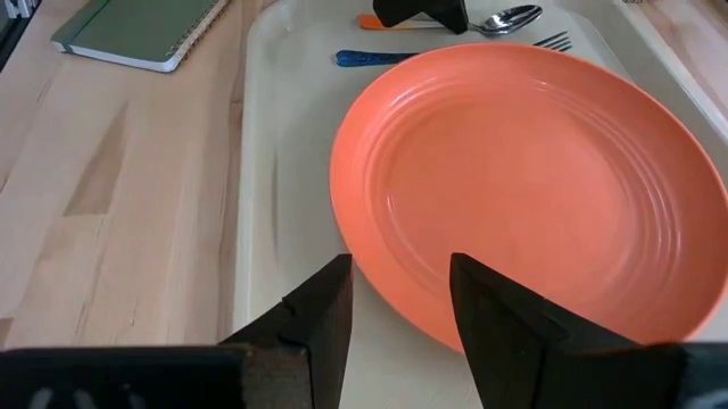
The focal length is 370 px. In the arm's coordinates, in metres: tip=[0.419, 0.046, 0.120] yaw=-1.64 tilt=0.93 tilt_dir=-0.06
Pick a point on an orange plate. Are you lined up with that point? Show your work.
Orange plate: pixel (514, 163)
Going straight down, the gripper lands at: (393, 349)
Error right in the image ≈ 0.093 m
Error up in the image ≈ 0.126 m
Image right, in the arm's axes = (cos(yaw), sin(yaw)) = (cos(-1.64), sin(-1.64)) = (-0.069, -0.998)
Image up, in the arm's axes = (-sin(yaw), cos(yaw)) = (0.998, -0.069)
Move = error right × image right + error up × image up = 0.093 × (-0.069, -0.998) + 0.126 × (0.998, -0.069) = (0.119, -0.102) m
New position = tip + move = (0.419, 0.046) + (0.119, -0.102) = (0.538, -0.056) m
Length of the move = √(0.119² + (-0.102)²) = 0.157 m
Lined up (within 0.02 m)? 0.157 ≥ 0.02, so no
